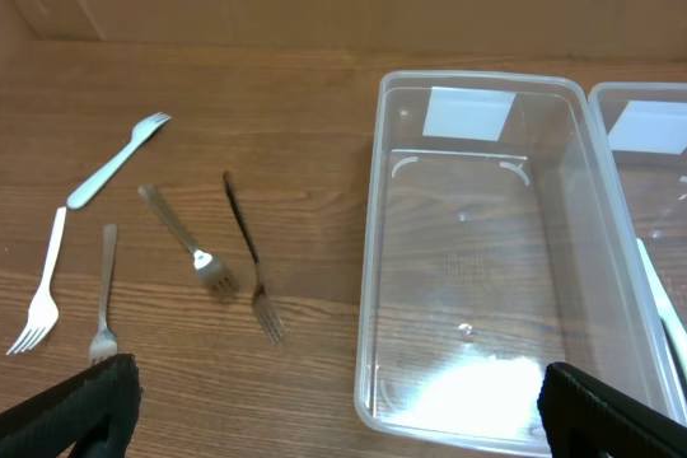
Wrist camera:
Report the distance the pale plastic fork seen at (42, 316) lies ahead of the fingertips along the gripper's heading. Around 9.1 in forward.
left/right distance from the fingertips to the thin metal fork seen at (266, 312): 2.7 in left, more or less.
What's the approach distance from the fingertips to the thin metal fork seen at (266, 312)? I'd say 9.1 in.
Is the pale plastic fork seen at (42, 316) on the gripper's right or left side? The pale plastic fork seen at (42, 316)? left.
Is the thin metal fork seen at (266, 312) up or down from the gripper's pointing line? Shift down.
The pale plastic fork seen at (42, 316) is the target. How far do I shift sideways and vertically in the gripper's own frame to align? You'd move 10.8 in left and 6.5 in down.
